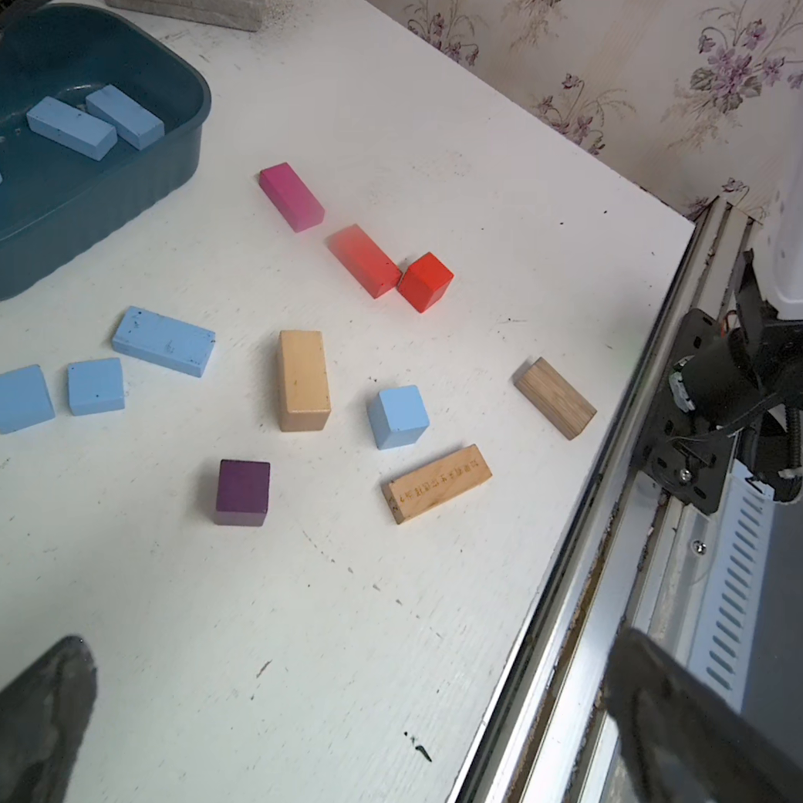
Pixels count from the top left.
Q1. Would a ruler show the blue cube at pixel (396, 411) as wider than 18 millimeters?
1: No 2: Yes
A1. 2

Q2. What distance is the blue cube at pixel (396, 411) from the camera at?
1: 99 millimeters 2: 350 millimeters 3: 230 millimeters 4: 151 millimeters
A2. 2

